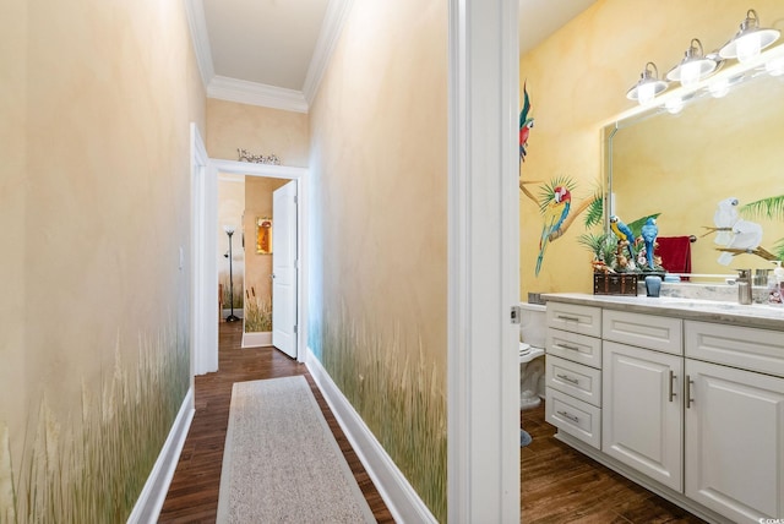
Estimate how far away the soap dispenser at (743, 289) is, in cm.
170.7
